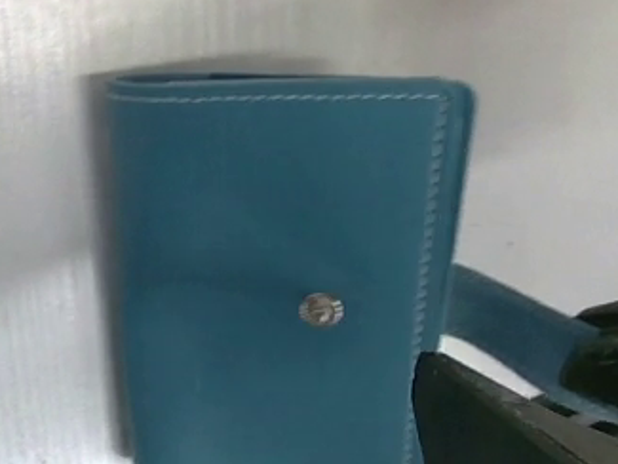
### What distance separates the spot at (84,92) from the camera?
15.8 centimeters

### Kindly provide the distance between the spot at (40,406) and the spot at (381,177).
9.6 centimeters

### Guess how far the spot at (40,406) is from the lens.
17.3 centimeters

### Which sits closer to the camera, the spot at (10,27) or the spot at (575,223), in this frame?
the spot at (10,27)

